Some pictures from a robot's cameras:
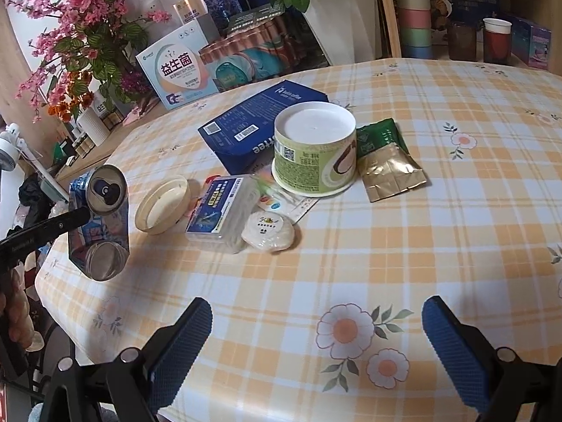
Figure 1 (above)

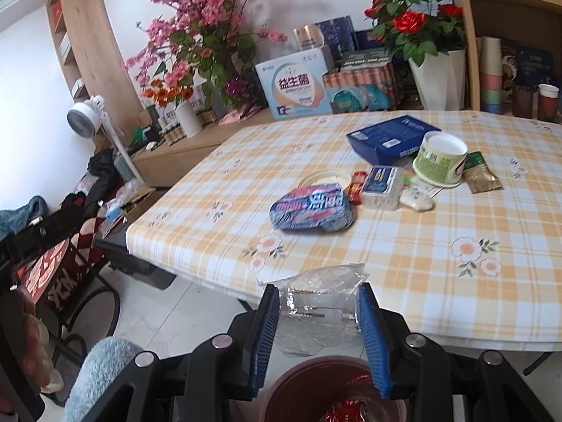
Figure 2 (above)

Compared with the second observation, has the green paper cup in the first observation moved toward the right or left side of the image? left
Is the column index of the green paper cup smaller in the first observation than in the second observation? yes
